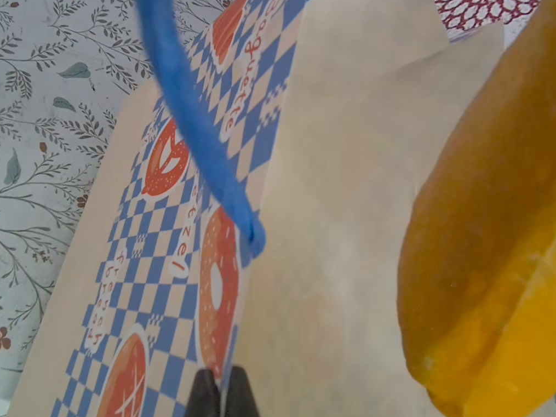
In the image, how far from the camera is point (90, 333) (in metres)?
0.171

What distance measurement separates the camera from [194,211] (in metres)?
0.130

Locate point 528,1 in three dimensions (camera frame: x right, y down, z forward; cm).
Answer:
(34.8, -27.6, 56.0)

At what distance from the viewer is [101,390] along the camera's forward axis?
0.141 m

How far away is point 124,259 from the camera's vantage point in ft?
0.563

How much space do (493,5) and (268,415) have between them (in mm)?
608

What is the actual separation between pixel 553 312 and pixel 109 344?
14.8 cm

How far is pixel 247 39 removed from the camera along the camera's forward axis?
131mm

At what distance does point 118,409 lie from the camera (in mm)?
127

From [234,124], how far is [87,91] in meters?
0.317

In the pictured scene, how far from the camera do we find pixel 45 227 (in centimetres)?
31.0

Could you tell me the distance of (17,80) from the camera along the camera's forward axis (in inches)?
12.62

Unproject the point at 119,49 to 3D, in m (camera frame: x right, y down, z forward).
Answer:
(-0.182, -0.169, 0.385)

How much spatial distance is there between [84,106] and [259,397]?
11.93 inches

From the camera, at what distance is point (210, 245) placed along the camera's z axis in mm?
111

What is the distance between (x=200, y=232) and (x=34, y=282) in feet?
0.863

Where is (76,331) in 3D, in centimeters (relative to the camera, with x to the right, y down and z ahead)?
(-10.8, 6.1, 18.8)

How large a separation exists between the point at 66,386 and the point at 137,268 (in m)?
0.071
